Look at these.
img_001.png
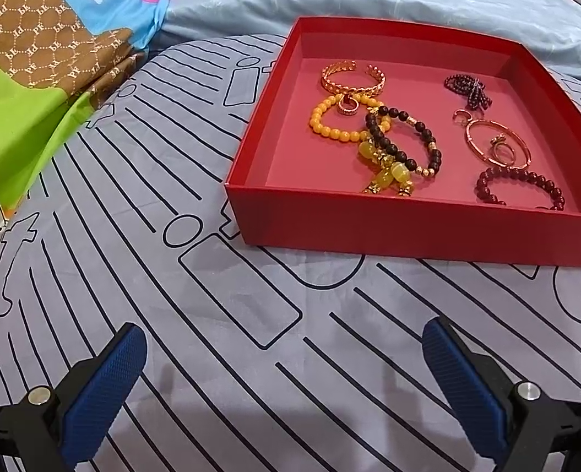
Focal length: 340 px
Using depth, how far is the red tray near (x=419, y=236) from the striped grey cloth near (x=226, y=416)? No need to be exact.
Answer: ~13 cm.
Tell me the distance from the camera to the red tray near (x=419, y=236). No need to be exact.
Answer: ~16 cm.
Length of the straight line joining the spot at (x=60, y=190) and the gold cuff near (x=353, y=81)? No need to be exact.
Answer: ~28 cm.
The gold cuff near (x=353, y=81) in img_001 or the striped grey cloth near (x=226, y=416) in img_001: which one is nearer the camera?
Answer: The striped grey cloth.
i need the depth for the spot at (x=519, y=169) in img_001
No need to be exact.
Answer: ~20 cm.
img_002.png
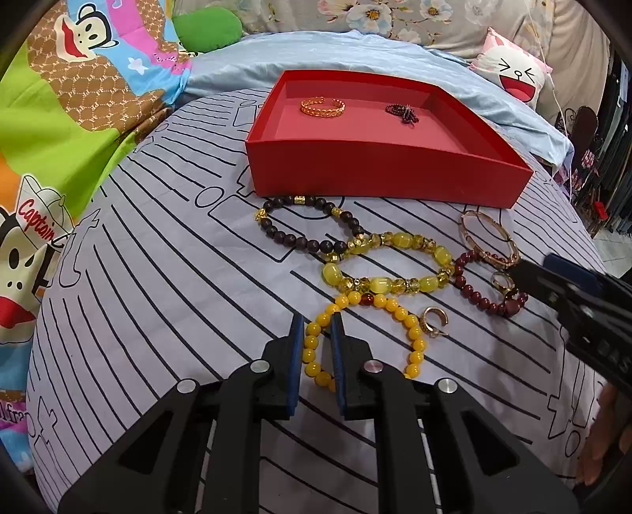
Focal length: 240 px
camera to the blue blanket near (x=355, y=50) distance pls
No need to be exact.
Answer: ~52 cm.
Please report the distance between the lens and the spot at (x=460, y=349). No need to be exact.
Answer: ~12 cm.
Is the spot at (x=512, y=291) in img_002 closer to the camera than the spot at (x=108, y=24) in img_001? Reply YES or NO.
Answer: YES.
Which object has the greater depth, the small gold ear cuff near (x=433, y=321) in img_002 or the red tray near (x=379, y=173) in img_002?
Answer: The red tray.
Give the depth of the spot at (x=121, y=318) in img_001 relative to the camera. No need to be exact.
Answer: ~17 cm.
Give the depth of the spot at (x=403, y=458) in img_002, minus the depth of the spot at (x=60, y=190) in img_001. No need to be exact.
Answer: -20 cm.
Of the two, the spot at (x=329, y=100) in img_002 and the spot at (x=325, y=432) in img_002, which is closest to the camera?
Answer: The spot at (x=325, y=432) in img_002.
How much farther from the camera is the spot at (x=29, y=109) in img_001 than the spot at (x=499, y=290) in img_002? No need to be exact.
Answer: 13 cm.
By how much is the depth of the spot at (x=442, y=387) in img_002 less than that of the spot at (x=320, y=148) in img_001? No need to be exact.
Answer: 17 cm.
